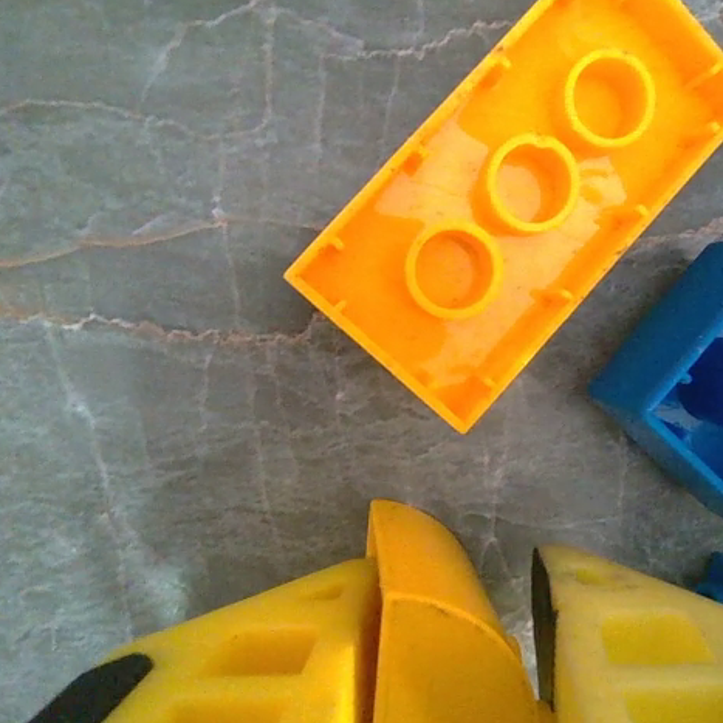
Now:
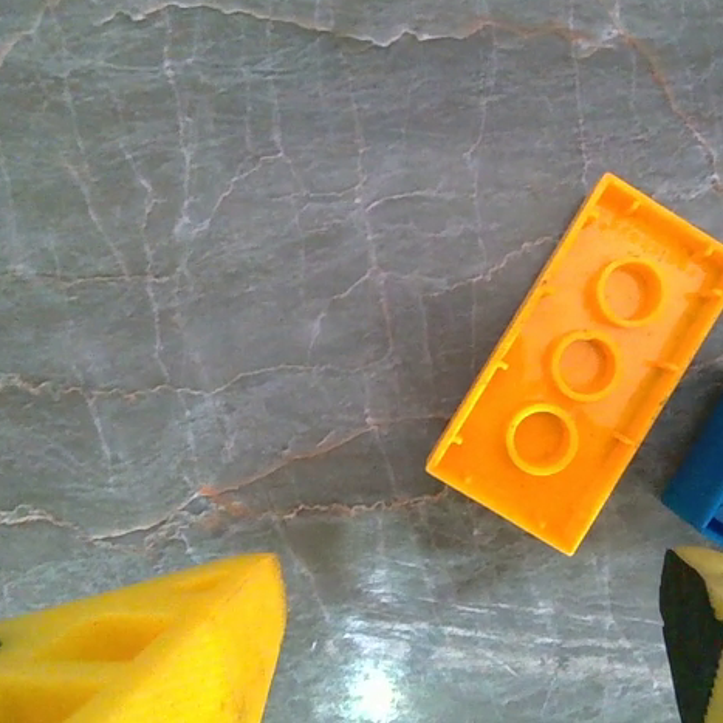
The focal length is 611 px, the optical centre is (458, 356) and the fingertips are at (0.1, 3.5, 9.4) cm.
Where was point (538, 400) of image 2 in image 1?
[459, 216]
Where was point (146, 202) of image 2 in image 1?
out of view
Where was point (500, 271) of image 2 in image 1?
[438, 51]
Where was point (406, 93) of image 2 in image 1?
out of view
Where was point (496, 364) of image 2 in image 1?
[411, 147]
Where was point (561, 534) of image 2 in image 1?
[455, 402]
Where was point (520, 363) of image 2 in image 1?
[445, 157]
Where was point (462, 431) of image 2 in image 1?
[346, 231]
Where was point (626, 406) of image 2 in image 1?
[571, 253]
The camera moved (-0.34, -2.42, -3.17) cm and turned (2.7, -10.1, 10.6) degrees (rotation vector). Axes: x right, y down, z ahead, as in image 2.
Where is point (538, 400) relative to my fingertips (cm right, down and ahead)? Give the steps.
Match in image 1: (459, 216)
Lens distortion: small
With the camera's turn undone = (459, 216) rotated by (-2.7, 10.1, -10.6) degrees = (543, 237)
Parallax in y = 237 - 400 = -163 px
Pixels from centre = 237 - 356 = -119 px
Depth = (focal length * move down - pixels from centre * move ahead) / parallax = (611 * (-2.42) - (-119) * (-3.17)) / (-163) = (-1478.62 - 377.23) / (-163) = -1855.85 / (-163) = 11.4 cm
Right of the camera = (x - centre x) * depth / focal length = (538 - 458) * 11.4 / 611 = 1.5 cm
Down from the camera = (y - centre y) * depth / focal length = (400 - 356) * 11.4 / 611 = 0.8 cm
From the fingertips = (right, down, depth) - fingertips = (1.5, 0.8, 11.4) - (0.1, 3.5, 9.4) = (1.4, -2.7, 2.0) cm
Between the fingers? no
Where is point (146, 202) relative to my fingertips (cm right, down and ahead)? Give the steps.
Match in image 1: out of view, so can't triangulate
Estimated depth ~ 12.2 cm
Right of the camera = (x - centre x) * depth / focal length = (146 - 458) * 12.2 / 611 = -6.2 cm
Down from the camera = (y - centre y) * depth / focal length = (202 - 356) * 12.2 / 611 = -3.1 cm
From the fingertips = (right, down, depth) - fingertips = (-6.2, -3.1, 12.2) - (0.1, 3.5, 9.4) = (-6.3, -6.6, 2.8) cm
Between the fingers? no
